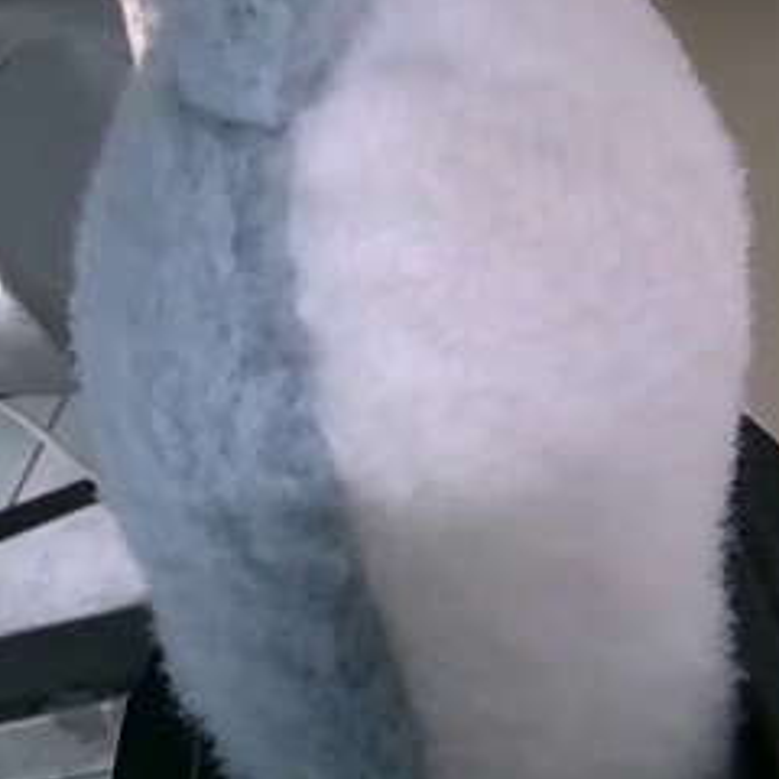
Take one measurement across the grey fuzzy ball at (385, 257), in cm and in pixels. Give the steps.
Physical size ≈ 3.5 cm
Opposite edges: (77, 287), (752, 222)
Size in pixels = sqrt((752 - 77)^2 + (287 - 222)^2) = 678 px
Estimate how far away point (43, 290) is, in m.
0.26
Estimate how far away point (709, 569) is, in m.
0.06
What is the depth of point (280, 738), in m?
0.06
